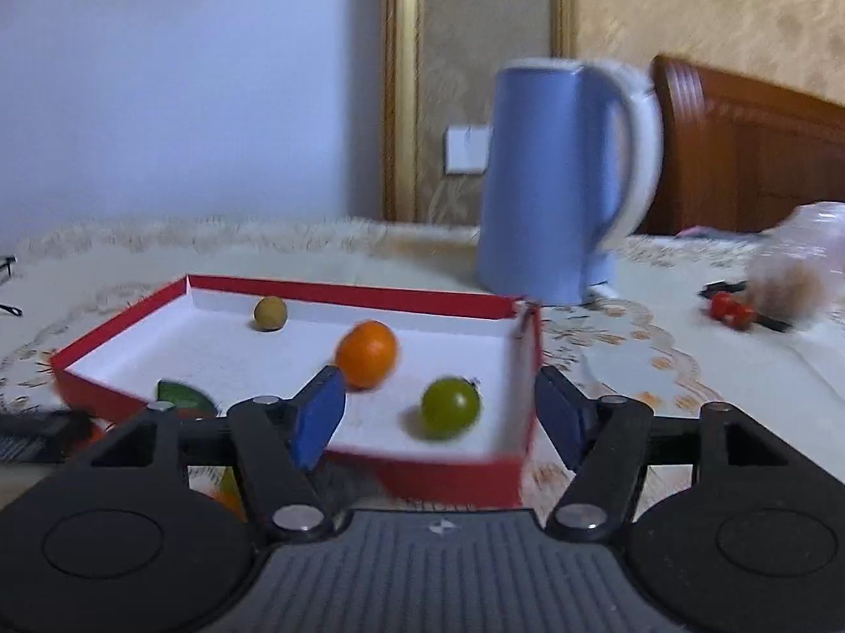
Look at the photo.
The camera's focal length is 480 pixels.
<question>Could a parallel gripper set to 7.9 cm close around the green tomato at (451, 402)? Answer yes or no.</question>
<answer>yes</answer>
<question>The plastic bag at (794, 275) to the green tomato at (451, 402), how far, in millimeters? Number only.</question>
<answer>340</answer>
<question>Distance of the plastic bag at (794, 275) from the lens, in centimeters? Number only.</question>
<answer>35</answer>
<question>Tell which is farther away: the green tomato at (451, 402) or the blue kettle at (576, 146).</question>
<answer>blue kettle</answer>
